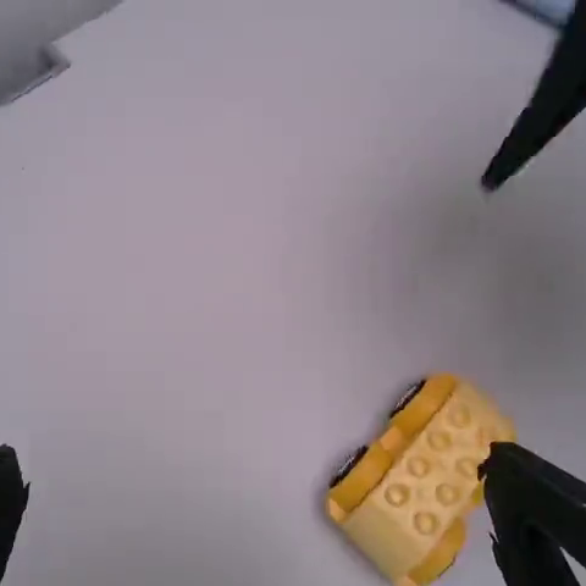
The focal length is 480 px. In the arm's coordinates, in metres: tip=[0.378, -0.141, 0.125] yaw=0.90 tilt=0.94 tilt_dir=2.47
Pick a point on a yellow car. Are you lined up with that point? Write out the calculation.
Yellow car: pixel (431, 481)
Spot straight below the gripper: (256, 517)
Gap right in the picture ≈ 0.078 m
Gap up in the picture ≈ 0.012 m
Picture right, in the arm's axes = (cos(yaw), sin(yaw)) = (cos(0.90), sin(0.90)) = (0.622, 0.783)
Picture up, in the arm's axes = (-sin(yaw), cos(yaw)) = (-0.783, 0.622)
Move = gap right × picture right + gap up × picture up = 0.078 × (0.622, 0.783) + 0.012 × (-0.783, 0.622) = (0.039, 0.069) m
New position = tip + move = (0.378, -0.141) + (0.039, 0.069) = (0.417, -0.072) m
Length of the move = √(0.039² + 0.069²) = 0.079 m
Lined up (within 0.02 m)? 0.079 ≥ 0.02, so no
